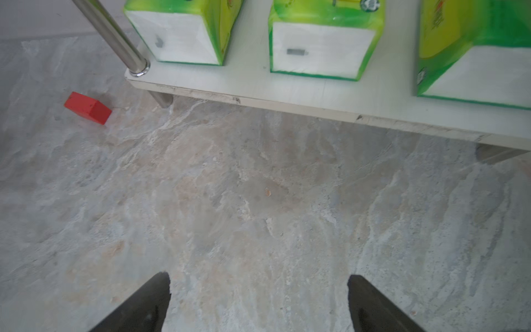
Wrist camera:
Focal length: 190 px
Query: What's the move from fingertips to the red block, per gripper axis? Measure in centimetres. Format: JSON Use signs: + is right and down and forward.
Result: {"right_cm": -29.2, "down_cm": -4.8, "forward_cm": 26.1}
